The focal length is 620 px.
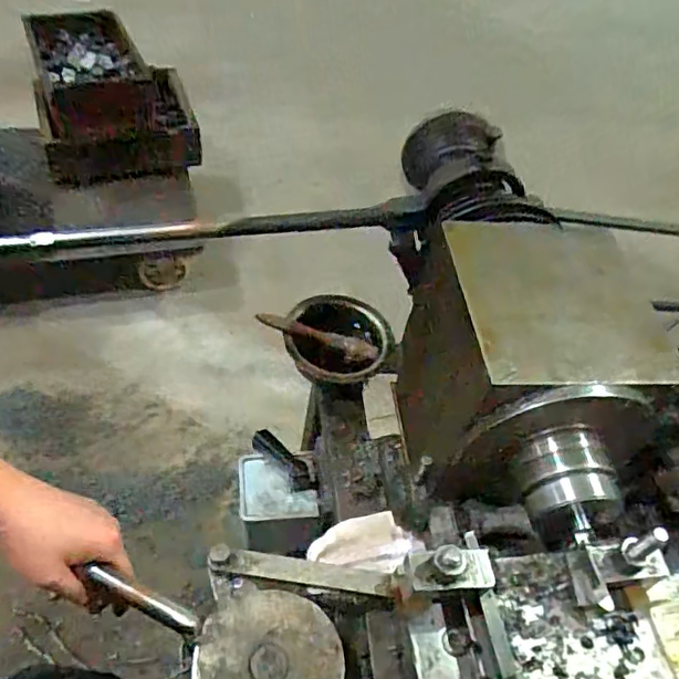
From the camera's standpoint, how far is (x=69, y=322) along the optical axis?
68.38 inches

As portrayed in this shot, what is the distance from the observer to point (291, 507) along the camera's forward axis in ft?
2.372

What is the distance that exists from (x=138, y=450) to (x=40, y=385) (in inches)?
12.33

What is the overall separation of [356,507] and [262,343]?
1.117 meters

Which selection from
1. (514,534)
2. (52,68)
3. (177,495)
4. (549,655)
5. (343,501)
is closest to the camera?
(549,655)

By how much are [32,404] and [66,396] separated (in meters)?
0.085

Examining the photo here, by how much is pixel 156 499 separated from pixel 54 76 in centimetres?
89.6

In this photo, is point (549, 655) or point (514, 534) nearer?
point (549, 655)

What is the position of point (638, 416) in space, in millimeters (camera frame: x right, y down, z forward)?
(320, 84, 663)

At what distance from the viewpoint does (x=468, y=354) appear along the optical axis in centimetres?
64.7

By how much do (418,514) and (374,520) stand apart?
0.349ft

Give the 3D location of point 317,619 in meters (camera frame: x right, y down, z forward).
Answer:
(-0.016, 0.199, 0.421)

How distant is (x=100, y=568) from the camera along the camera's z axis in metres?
0.434

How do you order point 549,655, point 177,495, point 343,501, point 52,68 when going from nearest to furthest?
1. point 549,655
2. point 343,501
3. point 52,68
4. point 177,495

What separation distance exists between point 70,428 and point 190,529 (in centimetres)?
42.5

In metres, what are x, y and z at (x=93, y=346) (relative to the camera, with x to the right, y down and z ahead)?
(-0.663, 0.023, 1.654)

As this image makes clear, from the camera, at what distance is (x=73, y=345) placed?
165.1cm

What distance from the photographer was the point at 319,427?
2.552 ft

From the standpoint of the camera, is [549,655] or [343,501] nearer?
[549,655]

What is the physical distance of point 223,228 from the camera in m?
0.644

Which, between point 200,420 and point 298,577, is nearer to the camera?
point 298,577

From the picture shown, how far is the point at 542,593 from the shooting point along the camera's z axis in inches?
16.79

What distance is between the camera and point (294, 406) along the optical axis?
1611 millimetres
